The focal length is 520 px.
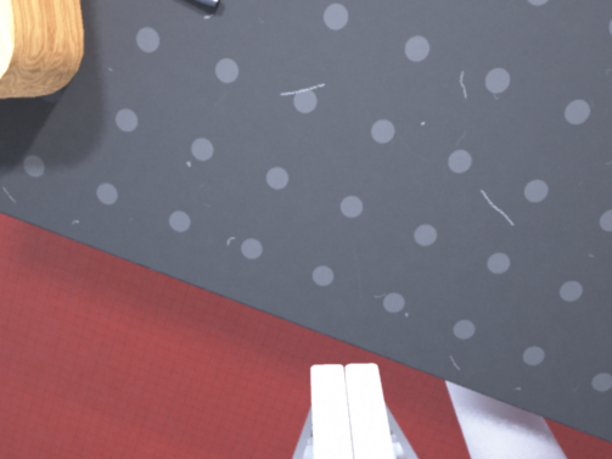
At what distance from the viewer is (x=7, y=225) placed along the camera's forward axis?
1326mm

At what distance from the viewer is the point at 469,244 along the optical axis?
31.8 centimetres

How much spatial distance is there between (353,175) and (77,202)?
0.177 metres

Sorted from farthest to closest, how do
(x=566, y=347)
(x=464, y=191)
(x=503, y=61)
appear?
(x=566, y=347) > (x=464, y=191) > (x=503, y=61)

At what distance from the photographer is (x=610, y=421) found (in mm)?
344

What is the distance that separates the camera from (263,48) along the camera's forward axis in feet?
0.970

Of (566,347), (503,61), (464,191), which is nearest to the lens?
(503,61)

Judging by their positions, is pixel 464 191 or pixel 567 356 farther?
pixel 567 356

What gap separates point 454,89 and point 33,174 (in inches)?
10.37

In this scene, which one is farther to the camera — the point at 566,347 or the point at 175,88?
the point at 566,347

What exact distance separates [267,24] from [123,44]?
8.5 centimetres

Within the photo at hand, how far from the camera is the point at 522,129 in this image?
0.975 feet

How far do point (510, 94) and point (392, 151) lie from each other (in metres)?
0.073

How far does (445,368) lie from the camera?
1.122 ft

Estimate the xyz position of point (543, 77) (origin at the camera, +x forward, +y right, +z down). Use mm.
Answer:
(289, 133, -85)

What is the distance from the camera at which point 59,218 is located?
0.333 m

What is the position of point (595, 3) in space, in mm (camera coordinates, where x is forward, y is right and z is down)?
(277, 155, -121)

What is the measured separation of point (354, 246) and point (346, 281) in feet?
0.080

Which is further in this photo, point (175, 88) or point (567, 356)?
point (567, 356)

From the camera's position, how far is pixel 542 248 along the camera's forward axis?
0.316 m

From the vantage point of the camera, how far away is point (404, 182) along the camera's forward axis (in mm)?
310

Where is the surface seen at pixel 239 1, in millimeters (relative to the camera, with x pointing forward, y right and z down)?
(290, -38, -128)

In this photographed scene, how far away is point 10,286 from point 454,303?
1.373 metres
